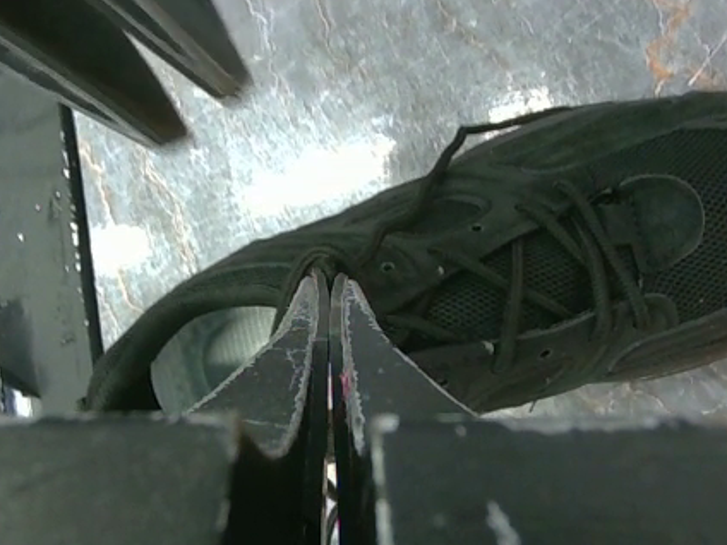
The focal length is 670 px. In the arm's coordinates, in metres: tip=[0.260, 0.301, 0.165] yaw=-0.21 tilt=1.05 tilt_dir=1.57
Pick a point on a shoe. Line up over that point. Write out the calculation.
Shoe: pixel (628, 239)
Going straight down, the gripper lands at: (393, 300)
Error right in the image ≈ 0.066 m
Error up in the image ≈ 0.018 m
Image right, in the arm's axes = (cos(yaw), sin(yaw)) = (cos(-0.21), sin(-0.21)) = (0.978, -0.208)
Image up, in the arm's axes = (-sin(yaw), cos(yaw)) = (0.208, 0.978)
Move = error right · image right + error up · image up = 0.066 · (0.978, -0.208) + 0.018 · (0.208, 0.978) = (0.068, 0.004) m
Goal = tip + move = (0.260, 0.301) + (0.068, 0.004) = (0.328, 0.305) m
Length of the move = √(0.068² + 0.004²) = 0.068 m
Lined up to begin with (within 0.02 m)? 0.068 ≥ 0.02, so no
